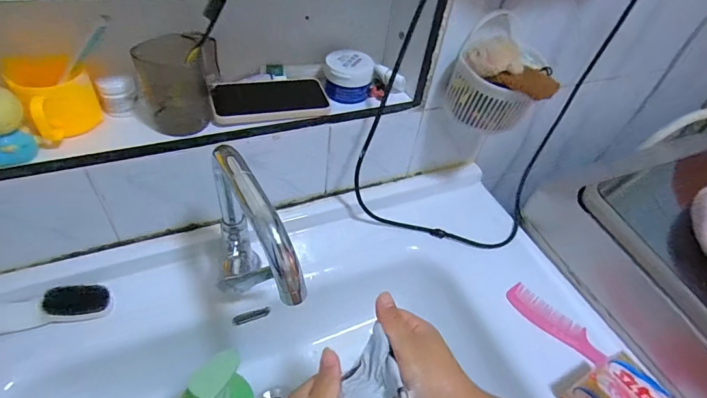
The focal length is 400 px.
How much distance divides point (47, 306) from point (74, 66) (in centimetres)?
28.3

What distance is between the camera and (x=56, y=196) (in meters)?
0.474

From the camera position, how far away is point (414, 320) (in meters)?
0.364

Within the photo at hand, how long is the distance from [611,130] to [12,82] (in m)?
0.889

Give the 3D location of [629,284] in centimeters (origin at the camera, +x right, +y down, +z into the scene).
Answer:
(36.4, 11.3, 54.1)

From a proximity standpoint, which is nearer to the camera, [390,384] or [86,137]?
[390,384]

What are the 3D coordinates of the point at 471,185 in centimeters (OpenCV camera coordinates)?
(20.7, -2.3, 71.7)

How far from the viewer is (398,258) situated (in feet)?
2.096

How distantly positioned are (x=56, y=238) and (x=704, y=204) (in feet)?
2.715

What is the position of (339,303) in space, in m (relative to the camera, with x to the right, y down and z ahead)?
(-0.022, 0.163, 0.631)

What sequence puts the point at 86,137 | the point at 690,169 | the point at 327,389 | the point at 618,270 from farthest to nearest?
the point at 690,169, the point at 618,270, the point at 86,137, the point at 327,389

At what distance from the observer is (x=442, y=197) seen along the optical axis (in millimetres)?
677

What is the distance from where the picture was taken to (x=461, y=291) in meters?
0.604

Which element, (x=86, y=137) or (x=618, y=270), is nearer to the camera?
(x=86, y=137)

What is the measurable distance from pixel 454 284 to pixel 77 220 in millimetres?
523

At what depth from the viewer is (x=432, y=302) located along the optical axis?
616 mm

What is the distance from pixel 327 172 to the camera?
2.041 feet

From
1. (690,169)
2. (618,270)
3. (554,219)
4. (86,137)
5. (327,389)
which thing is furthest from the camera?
(690,169)

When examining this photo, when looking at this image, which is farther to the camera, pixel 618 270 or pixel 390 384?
pixel 618 270

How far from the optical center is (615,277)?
556mm

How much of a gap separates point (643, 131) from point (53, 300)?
0.978 metres

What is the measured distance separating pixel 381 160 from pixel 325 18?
0.754ft

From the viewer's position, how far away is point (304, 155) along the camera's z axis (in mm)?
579
